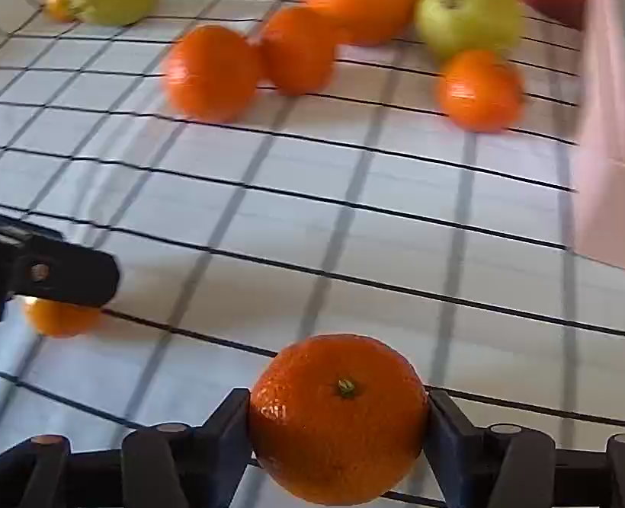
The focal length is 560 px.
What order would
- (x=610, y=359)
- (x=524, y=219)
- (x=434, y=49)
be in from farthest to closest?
(x=434, y=49) → (x=524, y=219) → (x=610, y=359)

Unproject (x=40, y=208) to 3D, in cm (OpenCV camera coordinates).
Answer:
(-12.7, -2.2, 24.3)

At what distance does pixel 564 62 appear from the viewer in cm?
33.0

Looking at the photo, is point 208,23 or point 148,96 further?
point 208,23

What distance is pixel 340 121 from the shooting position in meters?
0.280

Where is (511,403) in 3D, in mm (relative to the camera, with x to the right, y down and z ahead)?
(66, 50, 178)

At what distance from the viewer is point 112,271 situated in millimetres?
166

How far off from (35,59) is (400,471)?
1.169 ft

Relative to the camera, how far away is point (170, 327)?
201mm

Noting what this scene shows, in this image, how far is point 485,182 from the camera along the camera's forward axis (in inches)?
9.83

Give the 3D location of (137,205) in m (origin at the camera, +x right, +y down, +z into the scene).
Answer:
(-0.077, -0.022, 0.243)

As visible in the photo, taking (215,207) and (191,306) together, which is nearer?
(191,306)

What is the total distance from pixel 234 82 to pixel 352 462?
0.640 ft

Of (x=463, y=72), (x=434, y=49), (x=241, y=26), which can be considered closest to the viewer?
(x=463, y=72)

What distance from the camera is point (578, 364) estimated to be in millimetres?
187

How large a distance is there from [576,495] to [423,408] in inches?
1.77

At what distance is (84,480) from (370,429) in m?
0.058

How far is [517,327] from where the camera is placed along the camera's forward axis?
7.80 inches

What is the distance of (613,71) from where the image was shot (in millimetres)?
209

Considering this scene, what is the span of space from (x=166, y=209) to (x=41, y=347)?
81mm

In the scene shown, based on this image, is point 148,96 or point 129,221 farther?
point 148,96

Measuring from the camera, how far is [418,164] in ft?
0.848

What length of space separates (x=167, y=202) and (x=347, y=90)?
0.119m
